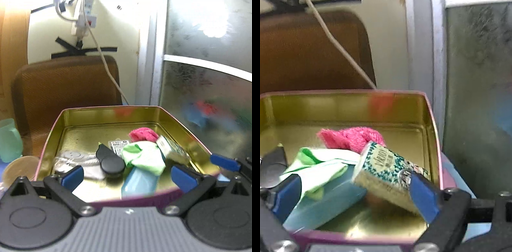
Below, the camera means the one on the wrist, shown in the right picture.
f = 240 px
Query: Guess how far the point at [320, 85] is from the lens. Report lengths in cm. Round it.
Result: 48 centimeters
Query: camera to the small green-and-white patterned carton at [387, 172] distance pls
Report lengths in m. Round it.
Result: 0.23 meters
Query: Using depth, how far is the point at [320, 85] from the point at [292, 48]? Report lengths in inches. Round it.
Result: 4 inches
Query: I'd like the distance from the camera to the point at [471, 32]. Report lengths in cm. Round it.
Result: 39 centimeters
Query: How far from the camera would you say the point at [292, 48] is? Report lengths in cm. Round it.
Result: 44 centimeters
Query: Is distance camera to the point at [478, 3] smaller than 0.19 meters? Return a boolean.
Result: False
